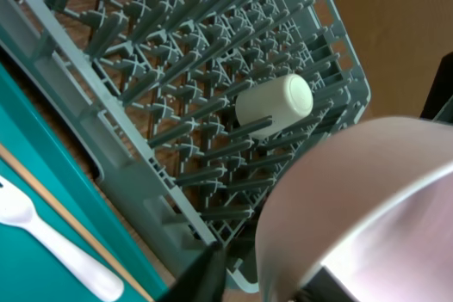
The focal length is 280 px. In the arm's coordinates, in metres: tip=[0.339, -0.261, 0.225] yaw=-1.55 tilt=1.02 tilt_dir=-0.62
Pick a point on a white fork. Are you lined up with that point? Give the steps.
White fork: pixel (9, 206)
Where the gripper would land if it went straight down: (256, 254)
Gap right in the image ≈ -0.054 m
Gap up in the image ≈ 0.027 m
Image right, in the arm's axes = (cos(yaw), sin(yaw)) = (cos(-1.55), sin(-1.55)) = (0.021, -1.000)
Image up, in the arm's axes = (-sin(yaw), cos(yaw)) = (1.000, 0.021)
Move = gap right · image right + gap up · image up = -0.054 · (0.021, -1.000) + 0.027 · (1.000, 0.021) = (0.026, 0.055) m
Goal = tip + move = (0.339, -0.261) + (0.026, 0.055) = (0.365, -0.206) m
Length of the move = √(0.026² + 0.055²) = 0.061 m
Lined up (within 0.02 m)? 0.061 ≥ 0.02, so no
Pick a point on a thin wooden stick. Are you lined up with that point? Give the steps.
Thin wooden stick: pixel (40, 187)
Where the gripper would land if it went straight down: (256, 254)
Gap right in the image ≈ -0.037 m
Gap up in the image ≈ 0.045 m
Image right, in the arm's axes = (cos(yaw), sin(yaw)) = (cos(-1.55), sin(-1.55)) = (0.021, -1.000)
Image up, in the arm's axes = (-sin(yaw), cos(yaw)) = (1.000, 0.021)
Move = gap right · image right + gap up · image up = -0.037 · (0.021, -1.000) + 0.045 · (1.000, 0.021) = (0.044, 0.038) m
Goal = tip + move = (0.339, -0.261) + (0.044, 0.038) = (0.383, -0.223) m
Length of the move = √(0.044² + 0.038²) = 0.058 m
Lined up (within 0.02 m)? 0.058 ≥ 0.02, so no
